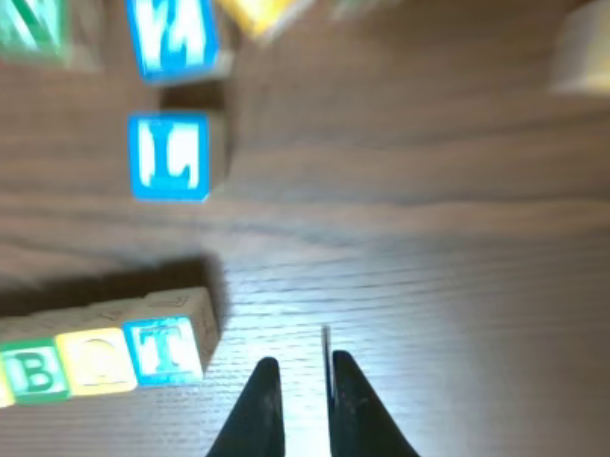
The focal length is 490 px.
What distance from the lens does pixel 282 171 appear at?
0.702ft

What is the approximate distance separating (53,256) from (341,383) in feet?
0.648

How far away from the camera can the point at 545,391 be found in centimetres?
23.2

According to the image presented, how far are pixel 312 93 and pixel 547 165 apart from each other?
0.335 ft

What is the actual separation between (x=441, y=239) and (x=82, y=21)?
0.171 m

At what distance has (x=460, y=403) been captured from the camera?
237 mm

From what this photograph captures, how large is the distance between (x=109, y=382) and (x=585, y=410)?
218 millimetres

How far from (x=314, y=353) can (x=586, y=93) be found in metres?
0.162

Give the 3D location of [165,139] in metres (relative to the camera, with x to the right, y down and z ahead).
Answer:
(-0.053, -0.033, 0.183)

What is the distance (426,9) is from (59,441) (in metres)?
0.277

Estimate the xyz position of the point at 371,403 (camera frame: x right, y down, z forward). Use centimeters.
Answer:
(1.0, 2.6, 7.4)

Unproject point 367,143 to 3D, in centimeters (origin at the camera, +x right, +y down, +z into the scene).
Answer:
(2.6, -3.6, 20.8)

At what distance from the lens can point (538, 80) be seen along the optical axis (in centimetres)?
19.7

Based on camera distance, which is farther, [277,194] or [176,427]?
[176,427]

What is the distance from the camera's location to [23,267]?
0.234m

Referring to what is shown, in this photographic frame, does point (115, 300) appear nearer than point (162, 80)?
No

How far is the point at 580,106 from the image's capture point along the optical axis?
198 mm

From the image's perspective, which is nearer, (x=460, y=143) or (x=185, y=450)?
(x=460, y=143)

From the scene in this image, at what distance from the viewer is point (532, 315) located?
0.731 feet

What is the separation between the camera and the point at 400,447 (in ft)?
0.205

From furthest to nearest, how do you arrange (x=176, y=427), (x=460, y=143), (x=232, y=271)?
(x=176, y=427)
(x=232, y=271)
(x=460, y=143)

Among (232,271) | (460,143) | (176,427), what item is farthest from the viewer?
(176,427)

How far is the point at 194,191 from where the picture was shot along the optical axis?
0.187 metres
